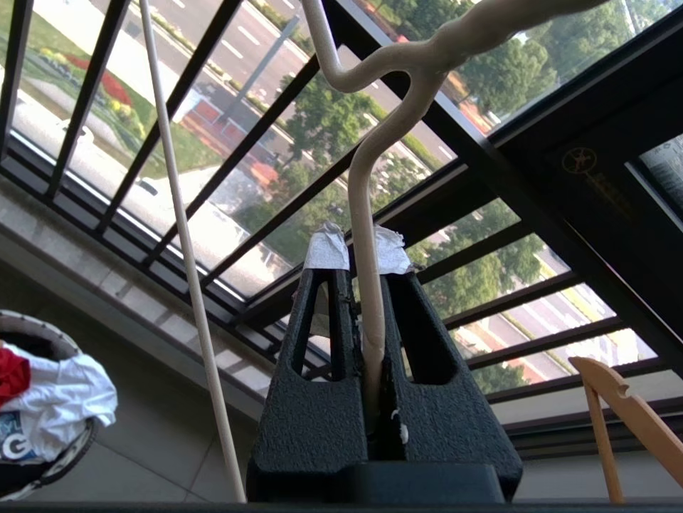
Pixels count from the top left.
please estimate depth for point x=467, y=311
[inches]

31.5 in

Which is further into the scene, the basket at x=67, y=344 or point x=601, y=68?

the basket at x=67, y=344

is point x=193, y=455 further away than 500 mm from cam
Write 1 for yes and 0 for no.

1

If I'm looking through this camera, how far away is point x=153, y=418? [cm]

103.7 cm

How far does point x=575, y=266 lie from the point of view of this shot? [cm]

62.8 cm

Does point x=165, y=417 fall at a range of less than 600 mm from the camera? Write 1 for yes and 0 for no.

0

